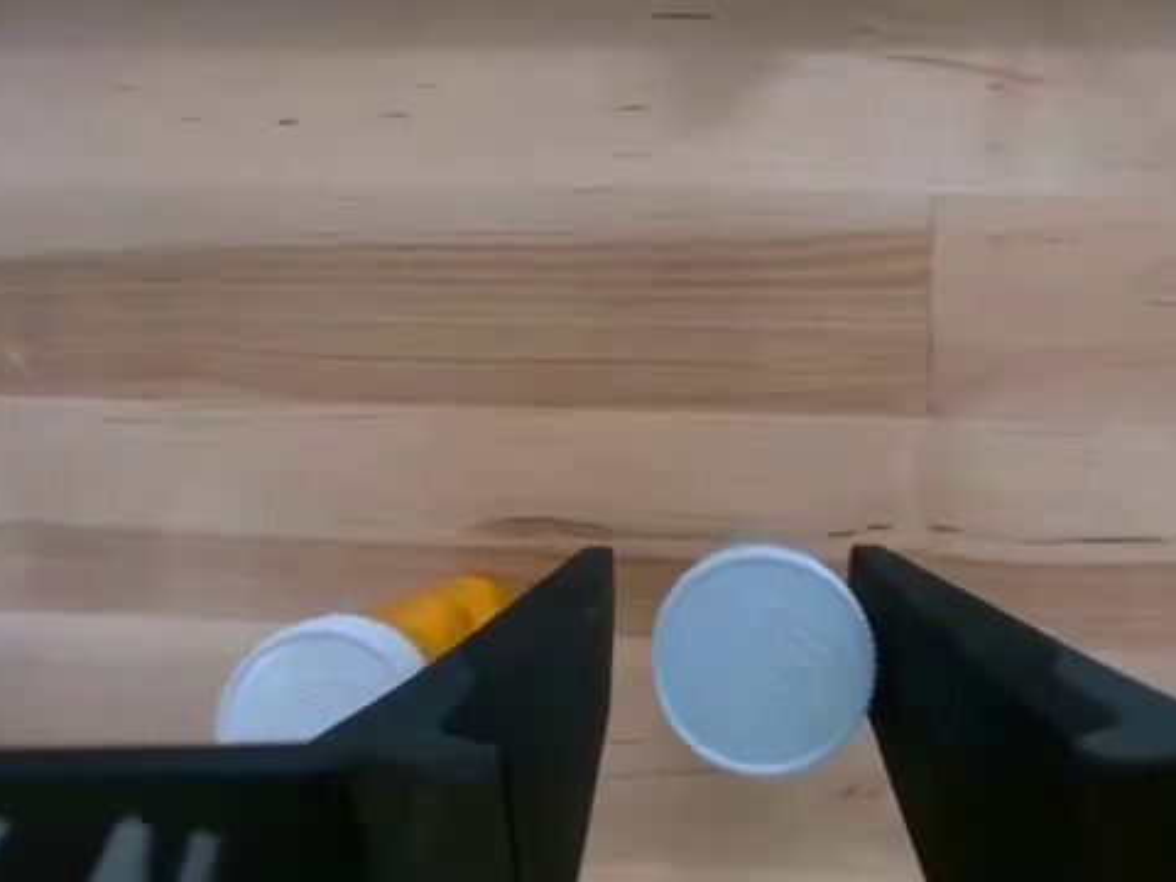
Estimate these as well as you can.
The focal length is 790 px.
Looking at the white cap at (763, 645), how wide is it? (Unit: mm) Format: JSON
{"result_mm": 24}
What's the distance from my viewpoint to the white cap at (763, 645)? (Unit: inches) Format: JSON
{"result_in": 3.4}
